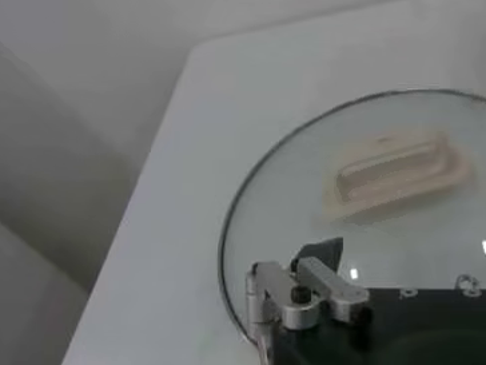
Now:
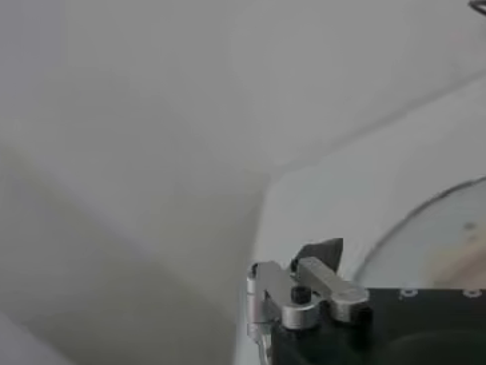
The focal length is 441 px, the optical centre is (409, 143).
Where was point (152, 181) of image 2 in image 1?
[56, 8]
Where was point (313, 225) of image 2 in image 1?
[230, 98]
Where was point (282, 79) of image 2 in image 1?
out of view
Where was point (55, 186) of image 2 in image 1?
out of view
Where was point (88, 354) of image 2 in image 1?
out of view
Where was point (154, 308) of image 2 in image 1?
[44, 147]
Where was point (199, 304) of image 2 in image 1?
[97, 153]
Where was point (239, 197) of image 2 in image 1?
[157, 51]
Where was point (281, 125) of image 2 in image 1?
out of view
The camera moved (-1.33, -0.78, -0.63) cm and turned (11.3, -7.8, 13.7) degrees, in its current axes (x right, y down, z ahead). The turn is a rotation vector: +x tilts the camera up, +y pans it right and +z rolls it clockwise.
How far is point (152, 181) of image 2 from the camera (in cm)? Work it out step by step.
In image 1: (56, 8)
Lens distortion: too large to triangulate
Depth ≈ 62.4 cm
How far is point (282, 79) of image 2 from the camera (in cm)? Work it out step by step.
In image 1: out of view, so can't triangulate
Depth ≈ 59.4 cm
